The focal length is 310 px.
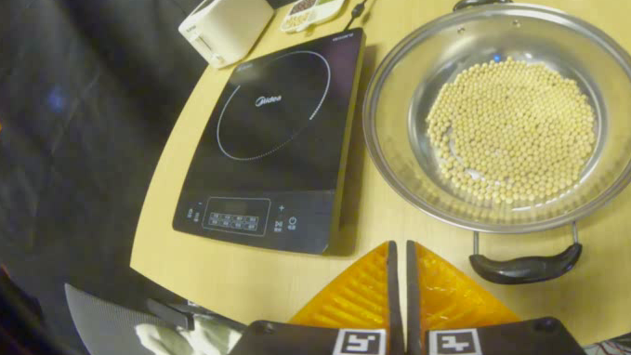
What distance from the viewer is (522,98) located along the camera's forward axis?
0.249 m

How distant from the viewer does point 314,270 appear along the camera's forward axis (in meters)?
0.308

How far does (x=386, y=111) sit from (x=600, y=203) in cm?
21.5

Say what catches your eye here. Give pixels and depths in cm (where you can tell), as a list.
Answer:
- cable [361,6]
- small divided dish [315,6]: 56.5 cm
- black induction cooktop [276,144]: 34.5 cm
- white toaster [226,19]: 54.5 cm
- wide steel pot [509,110]: 25.3 cm

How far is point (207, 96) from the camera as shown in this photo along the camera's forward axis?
63.1 centimetres

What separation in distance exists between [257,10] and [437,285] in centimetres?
75.2

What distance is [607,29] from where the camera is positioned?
0.204 m

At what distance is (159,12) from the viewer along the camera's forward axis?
0.668m

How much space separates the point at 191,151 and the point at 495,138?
1.700 ft

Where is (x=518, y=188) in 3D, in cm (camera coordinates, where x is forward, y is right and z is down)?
(21.9, 17.5, 1.8)

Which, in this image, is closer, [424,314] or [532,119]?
[424,314]

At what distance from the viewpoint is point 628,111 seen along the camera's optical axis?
0.463 feet

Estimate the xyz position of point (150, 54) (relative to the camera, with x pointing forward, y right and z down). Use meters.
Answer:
(0.770, -0.561, -0.390)

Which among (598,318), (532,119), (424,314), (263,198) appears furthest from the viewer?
(263,198)

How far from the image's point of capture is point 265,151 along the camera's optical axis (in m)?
0.350

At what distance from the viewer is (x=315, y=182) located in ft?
0.950

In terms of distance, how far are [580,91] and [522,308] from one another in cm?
25.7

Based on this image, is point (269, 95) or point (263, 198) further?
point (269, 95)
